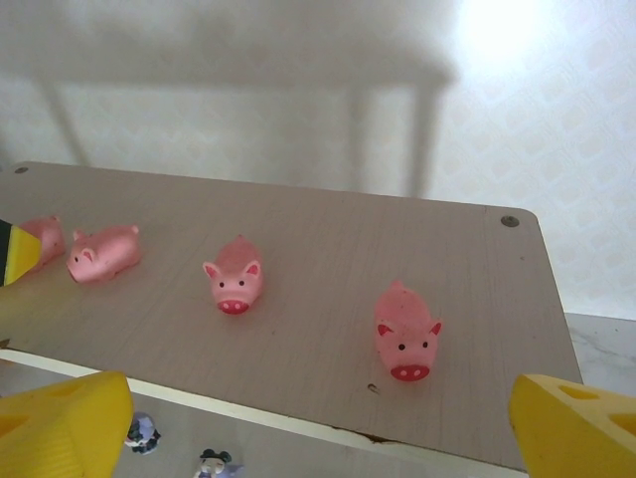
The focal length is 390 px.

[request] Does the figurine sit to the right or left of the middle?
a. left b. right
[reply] a.
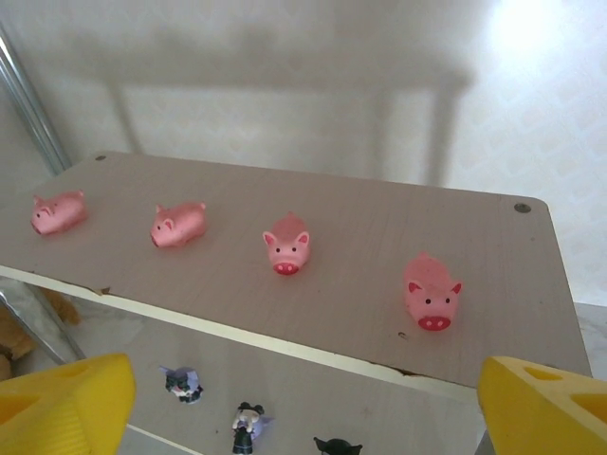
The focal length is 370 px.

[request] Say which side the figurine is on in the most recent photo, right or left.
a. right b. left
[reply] b.
